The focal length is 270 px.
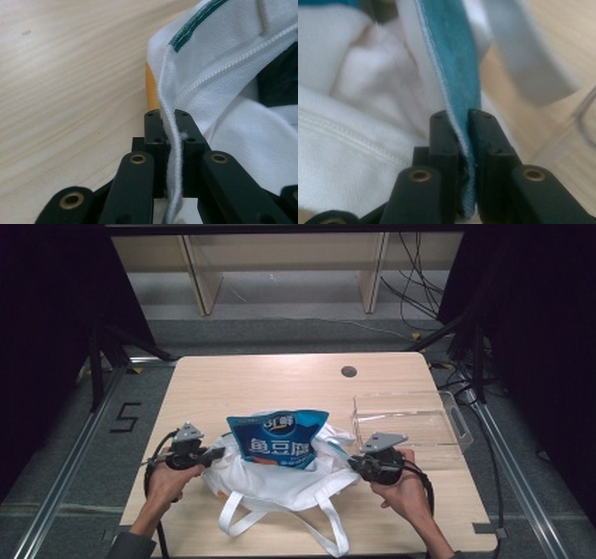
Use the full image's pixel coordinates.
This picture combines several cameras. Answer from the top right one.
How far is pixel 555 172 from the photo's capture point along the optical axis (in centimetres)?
17.1

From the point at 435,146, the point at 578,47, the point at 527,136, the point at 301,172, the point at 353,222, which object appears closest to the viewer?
the point at 353,222

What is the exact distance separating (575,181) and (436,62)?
0.403ft

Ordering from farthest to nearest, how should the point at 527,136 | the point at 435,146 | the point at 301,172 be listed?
1. the point at 527,136
2. the point at 301,172
3. the point at 435,146

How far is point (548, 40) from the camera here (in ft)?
0.724

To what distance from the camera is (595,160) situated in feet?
0.586

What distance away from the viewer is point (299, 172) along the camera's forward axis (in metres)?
0.105

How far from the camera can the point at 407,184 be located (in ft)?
0.219

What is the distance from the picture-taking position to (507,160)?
77 mm

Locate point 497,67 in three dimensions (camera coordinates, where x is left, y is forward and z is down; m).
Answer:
(-0.038, 0.203, -0.033)

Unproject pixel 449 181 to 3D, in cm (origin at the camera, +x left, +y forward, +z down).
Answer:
(-0.1, 7.7, 2.0)

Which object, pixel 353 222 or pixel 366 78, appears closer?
pixel 353 222

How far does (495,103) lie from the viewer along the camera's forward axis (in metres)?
0.188

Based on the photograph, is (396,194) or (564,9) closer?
(396,194)

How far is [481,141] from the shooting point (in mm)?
84

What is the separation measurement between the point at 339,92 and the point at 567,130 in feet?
0.515

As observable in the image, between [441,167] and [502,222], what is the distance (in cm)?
2.4

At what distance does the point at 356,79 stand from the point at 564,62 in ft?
0.511

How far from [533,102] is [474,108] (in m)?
0.092

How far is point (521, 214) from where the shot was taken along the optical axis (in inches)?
2.46

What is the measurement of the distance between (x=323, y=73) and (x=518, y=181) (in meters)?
0.157

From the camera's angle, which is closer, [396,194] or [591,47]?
[396,194]

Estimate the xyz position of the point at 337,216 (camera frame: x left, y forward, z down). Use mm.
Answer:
(24, 58, 23)
